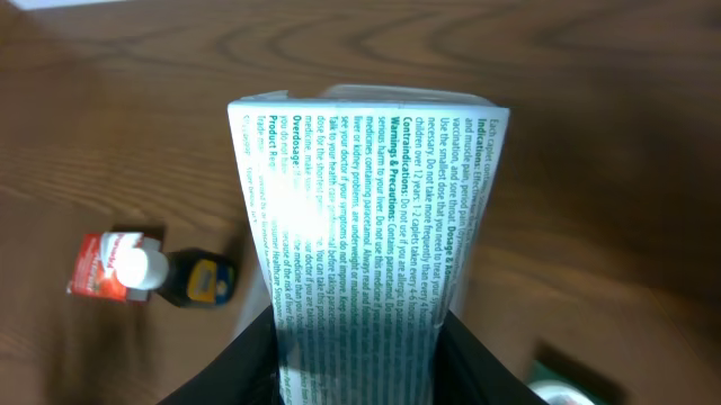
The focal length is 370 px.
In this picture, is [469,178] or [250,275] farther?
[250,275]

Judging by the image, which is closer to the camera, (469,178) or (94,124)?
(469,178)

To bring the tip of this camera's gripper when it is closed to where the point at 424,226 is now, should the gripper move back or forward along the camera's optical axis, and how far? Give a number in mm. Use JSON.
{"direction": "back", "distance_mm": 23}

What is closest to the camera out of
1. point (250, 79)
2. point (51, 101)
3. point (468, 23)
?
point (468, 23)

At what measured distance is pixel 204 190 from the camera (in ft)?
1.360

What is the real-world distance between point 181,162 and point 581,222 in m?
0.423

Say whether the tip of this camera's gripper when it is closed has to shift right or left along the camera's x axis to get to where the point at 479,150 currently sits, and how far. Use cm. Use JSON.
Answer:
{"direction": "right", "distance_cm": 2.3}

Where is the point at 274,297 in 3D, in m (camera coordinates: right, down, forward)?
(-0.018, 0.021, 0.079)

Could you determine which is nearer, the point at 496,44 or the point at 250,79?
the point at 496,44

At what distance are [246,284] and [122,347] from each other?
157 millimetres

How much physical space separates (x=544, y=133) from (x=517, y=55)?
8.7cm

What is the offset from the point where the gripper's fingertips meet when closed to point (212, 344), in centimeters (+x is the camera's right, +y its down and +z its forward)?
(-14.0, 10.5, 25.8)

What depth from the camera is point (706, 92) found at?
29.2 centimetres

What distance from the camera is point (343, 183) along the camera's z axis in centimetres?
7.0

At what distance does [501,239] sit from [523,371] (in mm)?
102

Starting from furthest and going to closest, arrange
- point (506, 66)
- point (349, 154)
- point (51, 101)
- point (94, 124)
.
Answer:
point (51, 101), point (94, 124), point (506, 66), point (349, 154)

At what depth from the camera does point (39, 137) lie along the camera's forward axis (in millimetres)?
540

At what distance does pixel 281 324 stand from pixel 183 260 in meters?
0.261

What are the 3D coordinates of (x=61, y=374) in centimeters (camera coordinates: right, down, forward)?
(-32.2, 18.9, 39.4)

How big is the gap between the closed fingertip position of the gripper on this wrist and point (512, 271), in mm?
237

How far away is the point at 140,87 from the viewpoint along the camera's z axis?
1.662 ft

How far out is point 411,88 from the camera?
0.376 meters

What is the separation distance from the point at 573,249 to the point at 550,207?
37 millimetres

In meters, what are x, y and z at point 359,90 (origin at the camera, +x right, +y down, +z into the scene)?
(0.003, -0.119, 0.395)

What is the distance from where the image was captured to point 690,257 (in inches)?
10.32

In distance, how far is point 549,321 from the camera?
0.276 meters

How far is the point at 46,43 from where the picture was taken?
61.5cm
